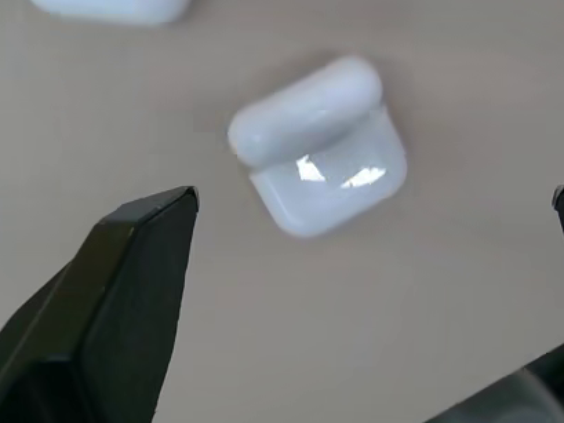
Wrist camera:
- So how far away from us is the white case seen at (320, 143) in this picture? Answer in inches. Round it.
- Approximately 7 inches
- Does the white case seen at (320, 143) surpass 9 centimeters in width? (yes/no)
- No
